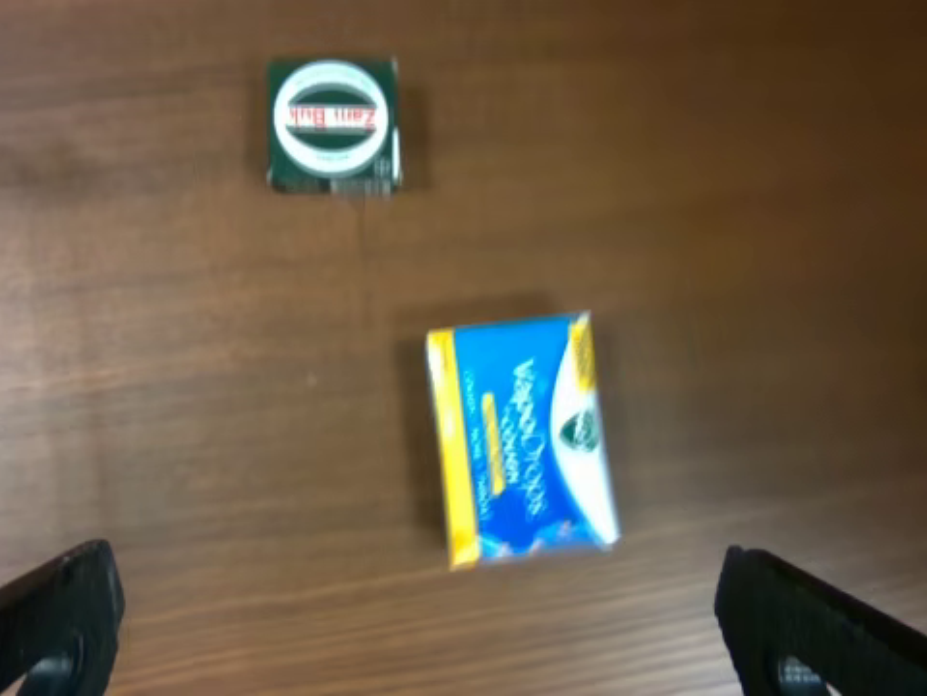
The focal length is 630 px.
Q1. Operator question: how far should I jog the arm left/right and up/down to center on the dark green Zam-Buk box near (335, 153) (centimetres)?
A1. 5.2 cm to the left; 2.8 cm up.

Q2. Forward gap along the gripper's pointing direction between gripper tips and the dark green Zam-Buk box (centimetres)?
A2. Approx. 25.2 cm.

